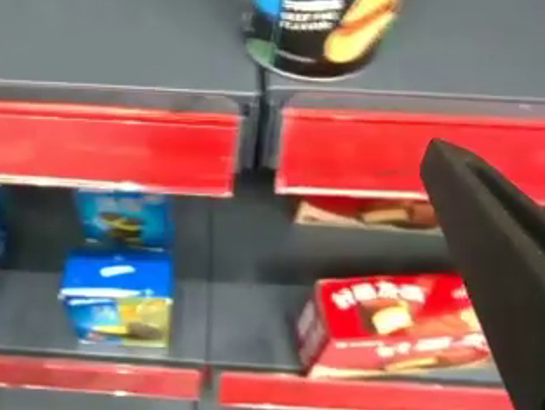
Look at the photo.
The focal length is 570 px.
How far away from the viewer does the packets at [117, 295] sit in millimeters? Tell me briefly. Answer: The packets at [117, 295] sits about 479 mm away.
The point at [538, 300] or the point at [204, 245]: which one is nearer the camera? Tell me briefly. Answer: The point at [538, 300] is in front.
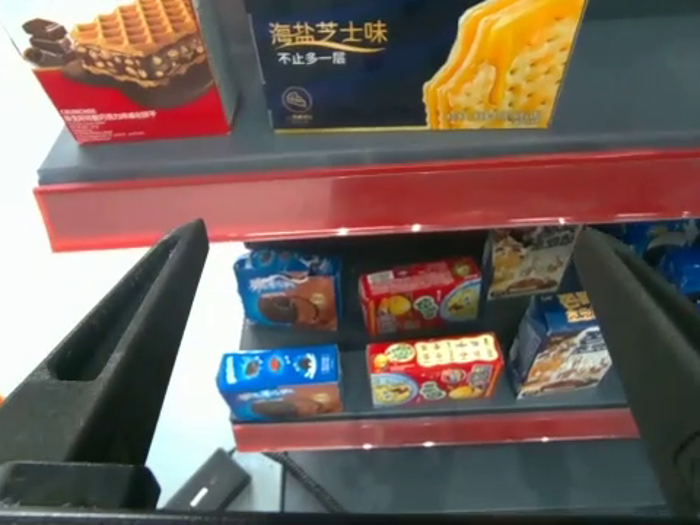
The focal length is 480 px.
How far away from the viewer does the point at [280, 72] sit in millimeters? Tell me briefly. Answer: The point at [280, 72] sits about 249 mm away.
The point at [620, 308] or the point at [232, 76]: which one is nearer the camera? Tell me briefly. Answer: The point at [620, 308] is in front.
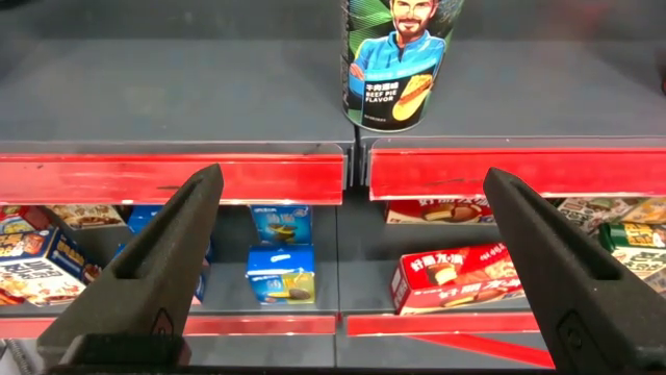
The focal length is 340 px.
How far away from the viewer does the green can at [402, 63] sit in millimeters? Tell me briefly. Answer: The green can at [402, 63] sits about 220 mm away.
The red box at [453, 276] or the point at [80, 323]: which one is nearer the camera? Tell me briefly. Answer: The point at [80, 323] is in front.
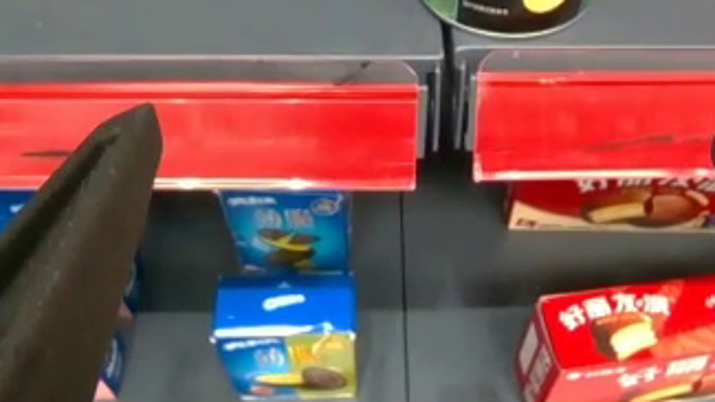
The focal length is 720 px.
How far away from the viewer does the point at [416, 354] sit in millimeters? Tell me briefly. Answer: The point at [416, 354] sits about 604 mm away.
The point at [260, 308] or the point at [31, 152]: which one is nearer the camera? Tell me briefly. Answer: The point at [31, 152] is in front.
